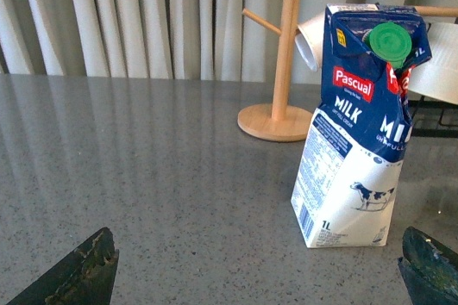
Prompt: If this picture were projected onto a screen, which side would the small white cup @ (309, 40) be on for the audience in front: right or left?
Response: Right.

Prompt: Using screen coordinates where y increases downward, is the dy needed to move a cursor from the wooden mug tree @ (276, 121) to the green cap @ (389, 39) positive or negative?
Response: Negative.

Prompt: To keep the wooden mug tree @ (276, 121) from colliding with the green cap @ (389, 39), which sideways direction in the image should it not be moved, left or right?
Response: Right.

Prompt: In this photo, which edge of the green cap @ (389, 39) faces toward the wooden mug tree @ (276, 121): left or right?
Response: Left.

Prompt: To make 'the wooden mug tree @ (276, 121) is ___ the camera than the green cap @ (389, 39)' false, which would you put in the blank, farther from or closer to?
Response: Closer to.

